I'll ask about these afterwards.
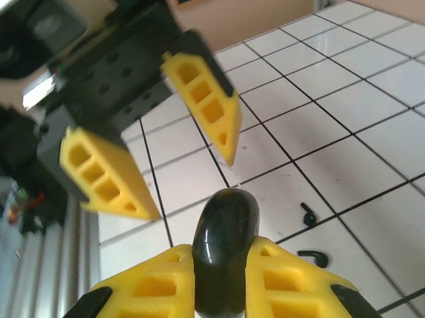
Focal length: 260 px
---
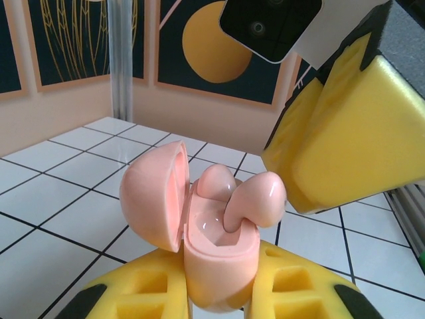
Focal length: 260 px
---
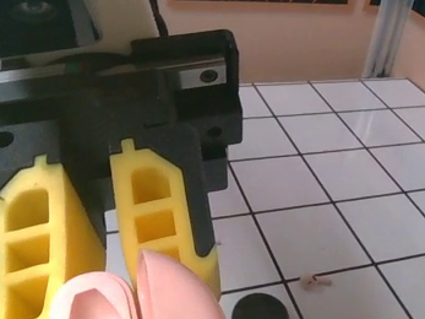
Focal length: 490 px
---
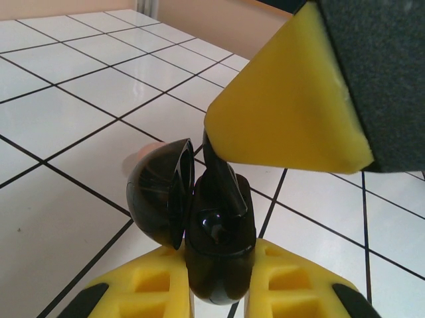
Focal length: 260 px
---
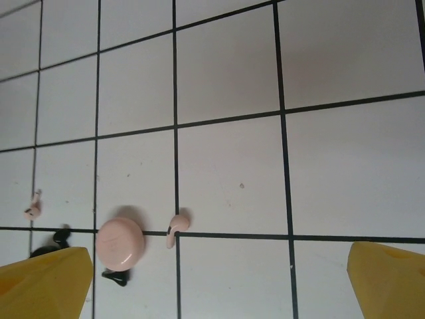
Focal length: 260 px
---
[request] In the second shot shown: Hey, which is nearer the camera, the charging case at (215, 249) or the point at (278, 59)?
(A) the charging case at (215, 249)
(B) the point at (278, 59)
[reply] A
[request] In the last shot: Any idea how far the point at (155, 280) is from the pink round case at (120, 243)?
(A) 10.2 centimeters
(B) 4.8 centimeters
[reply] B
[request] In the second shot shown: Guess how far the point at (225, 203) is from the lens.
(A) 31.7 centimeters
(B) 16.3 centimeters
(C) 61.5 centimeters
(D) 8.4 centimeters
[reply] D
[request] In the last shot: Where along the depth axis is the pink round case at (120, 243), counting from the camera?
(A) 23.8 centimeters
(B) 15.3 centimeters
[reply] A
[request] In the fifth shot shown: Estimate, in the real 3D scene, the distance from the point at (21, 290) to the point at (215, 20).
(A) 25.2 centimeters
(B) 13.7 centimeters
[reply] A
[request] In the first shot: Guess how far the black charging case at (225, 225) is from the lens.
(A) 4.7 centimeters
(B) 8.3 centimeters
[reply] B
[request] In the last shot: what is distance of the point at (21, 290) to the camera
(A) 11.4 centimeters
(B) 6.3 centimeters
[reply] B
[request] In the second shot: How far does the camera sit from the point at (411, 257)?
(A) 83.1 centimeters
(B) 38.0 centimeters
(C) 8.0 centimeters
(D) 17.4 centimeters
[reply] B
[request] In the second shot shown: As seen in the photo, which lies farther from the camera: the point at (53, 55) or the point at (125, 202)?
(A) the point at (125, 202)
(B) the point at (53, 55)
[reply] B
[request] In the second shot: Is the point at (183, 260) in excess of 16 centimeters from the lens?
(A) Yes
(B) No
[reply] B
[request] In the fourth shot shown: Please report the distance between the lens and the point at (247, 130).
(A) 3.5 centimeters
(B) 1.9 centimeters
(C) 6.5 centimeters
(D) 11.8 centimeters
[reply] C
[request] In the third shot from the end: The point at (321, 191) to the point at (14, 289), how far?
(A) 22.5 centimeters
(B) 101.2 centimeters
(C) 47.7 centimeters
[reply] C
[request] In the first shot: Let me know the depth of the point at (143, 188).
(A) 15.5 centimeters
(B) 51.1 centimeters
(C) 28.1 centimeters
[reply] A
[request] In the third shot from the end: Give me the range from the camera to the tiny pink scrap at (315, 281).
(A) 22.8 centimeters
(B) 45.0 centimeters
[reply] B
